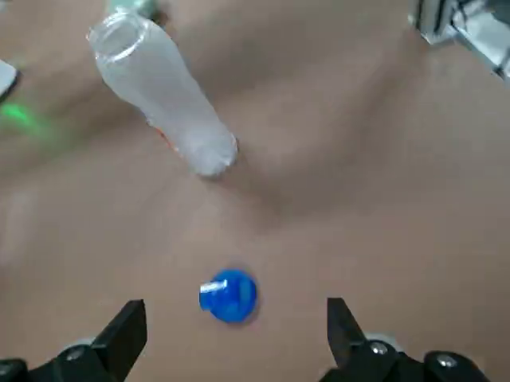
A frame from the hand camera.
How far forward of the tool tip is the bottle near x=139, y=60, along the tool axis (metres)? Leave out the unit.
0.137
From the wrist cam's point of view, where is the bottle near x=139, y=60 relative to the gripper's aim, horizontally and vertically (metres)? Leave out the unit. Positive means right and down.
-0.097, -0.158
